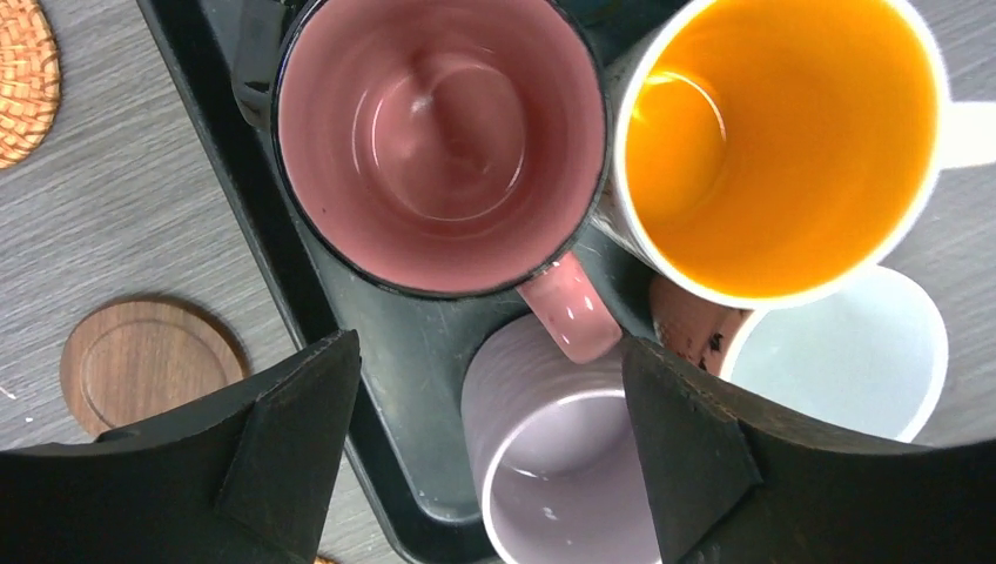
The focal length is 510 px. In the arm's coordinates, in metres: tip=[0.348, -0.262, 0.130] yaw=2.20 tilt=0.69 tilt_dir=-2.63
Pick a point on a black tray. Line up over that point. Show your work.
Black tray: at (423, 337)
Spot straight below the gripper: (472, 280)
Error right in the picture ≈ -0.026 m
Error up in the picture ≈ -0.031 m
Picture right, in the arm's axes = (cos(yaw), sin(yaw)) = (cos(2.20), sin(2.20)) = (-0.589, 0.808)
Picture up, in the arm's axes = (-sin(yaw), cos(yaw)) = (-0.808, -0.589)
Move = error right * picture right + error up * picture up = -0.026 * (-0.589, 0.808) + (-0.031) * (-0.808, -0.589) = (0.040, -0.003) m
Goal = tip + move = (0.348, -0.262) + (0.040, -0.003) = (0.388, -0.265) m
Distance to move = sqrt(0.040^2 + (-0.003)^2) = 0.040 m
Lined up to begin with (within 0.02 m)? 0.040 >= 0.02, so no
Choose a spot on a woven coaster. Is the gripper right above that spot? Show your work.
Woven coaster: at (29, 53)
Spot straight below the gripper: (472, 280)
Error right in the picture ≈ -0.187 m
Error up in the picture ≈ 0.103 m
Picture right, in the arm's axes = (cos(yaw), sin(yaw)) = (cos(2.20), sin(2.20)) = (-0.589, 0.808)
Picture up, in the arm's axes = (-sin(yaw), cos(yaw)) = (-0.808, -0.589)
Move = error right * picture right + error up * picture up = -0.187 * (-0.589, 0.808) + 0.103 * (-0.808, -0.589) = (0.027, -0.212) m
Goal = tip + move = (0.348, -0.262) + (0.027, -0.212) = (0.375, -0.474) m
Distance to move = sqrt(0.027^2 + (-0.212)^2) = 0.214 m
Lined up (within 0.02 m)? 0.214 >= 0.02, so no
